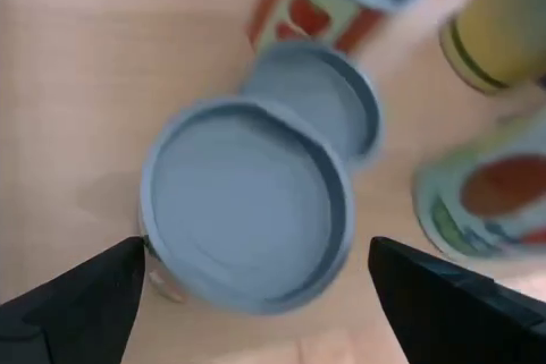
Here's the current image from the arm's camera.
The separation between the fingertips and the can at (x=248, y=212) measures 1.3 cm.
